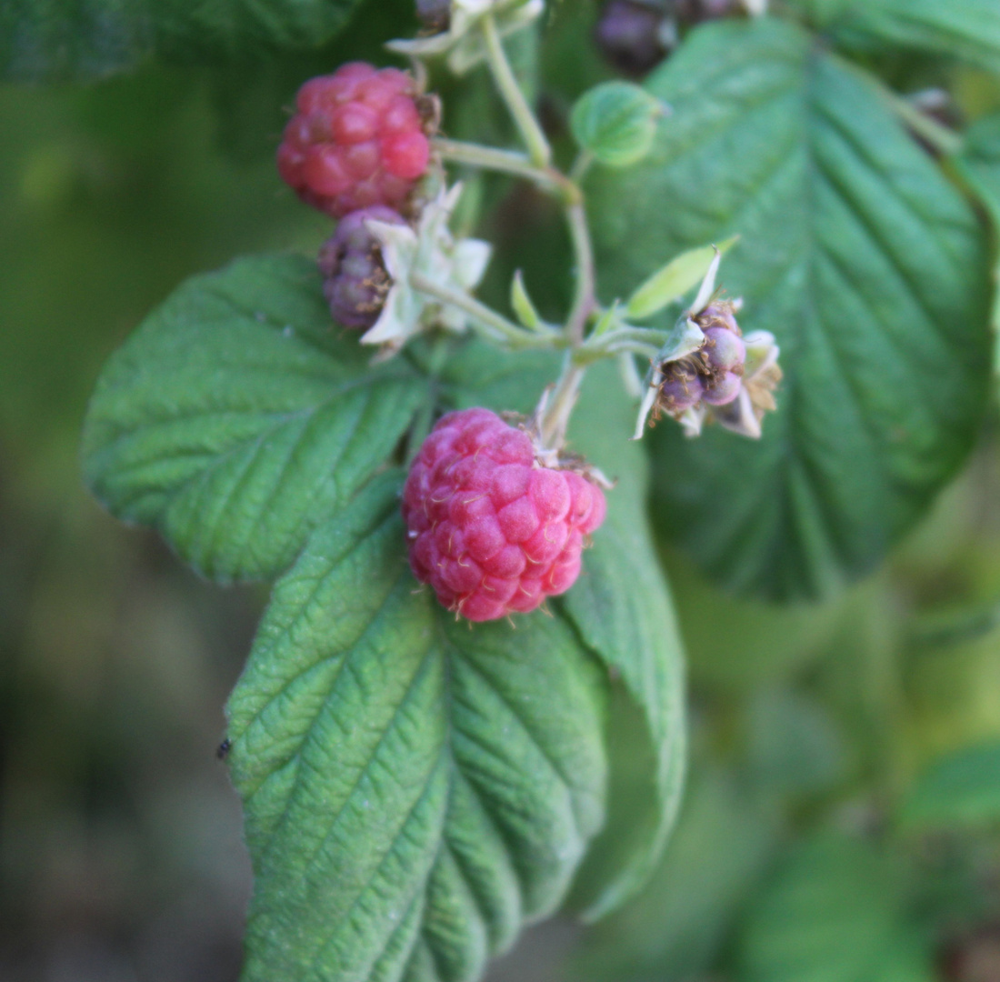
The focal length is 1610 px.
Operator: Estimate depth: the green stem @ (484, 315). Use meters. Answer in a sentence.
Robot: The green stem @ (484, 315) appears at a camera distance of 0.136 m.
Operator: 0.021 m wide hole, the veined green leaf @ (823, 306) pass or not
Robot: no
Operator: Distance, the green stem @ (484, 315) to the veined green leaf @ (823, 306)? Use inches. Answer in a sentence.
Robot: The Euclidean distance from the green stem @ (484, 315) to the veined green leaf @ (823, 306) measures 1.9 in.
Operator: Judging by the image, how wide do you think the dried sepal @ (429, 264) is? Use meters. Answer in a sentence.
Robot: The breadth of the dried sepal @ (429, 264) is about 0.010 m.
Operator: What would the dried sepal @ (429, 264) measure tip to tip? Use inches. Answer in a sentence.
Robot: End to end, the dried sepal @ (429, 264) spans about 0.6 in.
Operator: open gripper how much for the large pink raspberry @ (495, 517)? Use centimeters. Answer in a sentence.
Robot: The large pink raspberry @ (495, 517) is approximately 1.6 cm in width.
